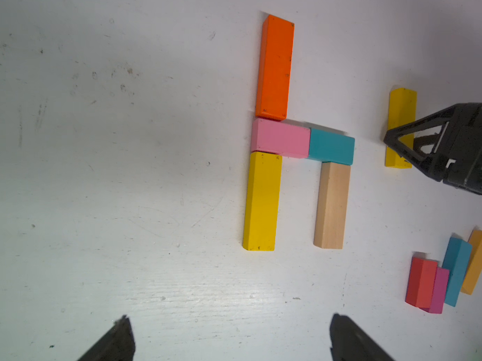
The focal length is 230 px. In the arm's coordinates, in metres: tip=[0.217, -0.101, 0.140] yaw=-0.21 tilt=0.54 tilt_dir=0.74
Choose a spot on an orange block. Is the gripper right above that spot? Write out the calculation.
Orange block: pixel (278, 29)
Going straight down, the gripper lands at: (190, 248)
Offset right in the image ≈ 0.082 m
Offset up in the image ≈ 0.195 m
Image right, in the arm's axes = (cos(yaw), sin(yaw)) = (cos(-0.21), sin(-0.21)) = (0.978, -0.208)
Image up, in the arm's axes = (-sin(yaw), cos(yaw)) = (0.208, 0.978)
Move = offset right × image right + offset up × image up = 0.082 × (0.978, -0.208) + 0.195 × (0.208, 0.978) = (0.121, 0.174) m
New position = tip + move = (0.217, -0.101) + (0.121, 0.174) = (0.338, 0.073) m
Length of the move = √(0.121² + 0.174²) = 0.212 m
Lined up (within 0.02 m)? 0.212 ≥ 0.02, so no
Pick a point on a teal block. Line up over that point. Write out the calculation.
Teal block: pixel (331, 146)
Going straight down, the gripper lands at: (190, 248)
Offset right in the image ≈ 0.146 m
Offset up in the image ≈ 0.095 m
Image right, in the arm's axes = (cos(yaw), sin(yaw)) = (cos(-0.21), sin(-0.21)) = (0.978, -0.208)
Image up, in the arm's axes = (-sin(yaw), cos(yaw)) = (0.208, 0.978)
Move = offset right × image right + offset up × image up = 0.146 × (0.978, -0.208) + 0.095 × (0.208, 0.978) = (0.163, 0.063) m
New position = tip + move = (0.217, -0.101) + (0.163, 0.063) = (0.380, -0.038) m
Length of the move = √(0.163² + 0.063²) = 0.175 m
Lined up already (within 0.02 m)? 0.175 ≥ 0.02, so no
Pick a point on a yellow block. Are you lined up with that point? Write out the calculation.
Yellow block: pixel (264, 162)
Going straight down, the gripper lands at: (190, 248)
Offset right in the image ≈ 0.068 m
Offset up in the image ≈ 0.076 m
Image right, in the arm's axes = (cos(yaw), sin(yaw)) = (cos(-0.21), sin(-0.21)) = (0.978, -0.208)
Image up, in the arm's axes = (-sin(yaw), cos(yaw)) = (0.208, 0.978)
Move = offset right × image right + offset up × image up = 0.068 × (0.978, -0.208) + 0.076 × (0.208, 0.978) = (0.082, 0.060) m
New position = tip + move = (0.217, -0.101) + (0.082, 0.060) = (0.299, -0.041) m
Length of the move = √(0.082² + 0.060²) = 0.102 m
Lined up (within 0.02 m)? 0.102 ≥ 0.02, so no
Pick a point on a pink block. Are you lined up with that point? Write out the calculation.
Pink block: pixel (280, 139)
Going straight down, the gripper lands at: (190, 248)
Offset right in the image ≈ 0.084 m
Offset up in the image ≈ 0.098 m
Image right, in the arm's axes = (cos(yaw), sin(yaw)) = (cos(-0.21), sin(-0.21)) = (0.978, -0.208)
Image up, in the arm's axes = (-sin(yaw), cos(yaw)) = (0.208, 0.978)
Move = offset right × image right + offset up × image up = 0.084 × (0.978, -0.208) + 0.098 × (0.208, 0.978) = (0.103, 0.078) m
New position = tip + move = (0.217, -0.101) + (0.103, 0.078) = (0.320, -0.023) m
Length of the move = √(0.103² + 0.078²) = 0.129 m
Lined up (within 0.02 m)? 0.129 ≥ 0.02, so no
